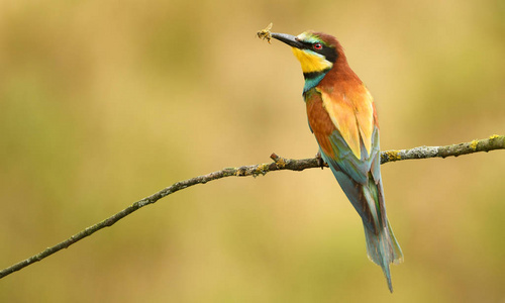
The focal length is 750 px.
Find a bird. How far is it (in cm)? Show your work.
Position in the image: (345, 135)
Endpoints: (309, 30), (392, 291)
Size in the image = √((392 − 309)² + (291 − 30)²) = 274 px
Real size ≈ 24.0 cm
Depth = focal length × real size ÷ size in the image = 750 × 24.0 ÷ 274 = 65.7 cm
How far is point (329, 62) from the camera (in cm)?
72.6
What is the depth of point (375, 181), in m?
0.639
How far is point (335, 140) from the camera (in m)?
0.660
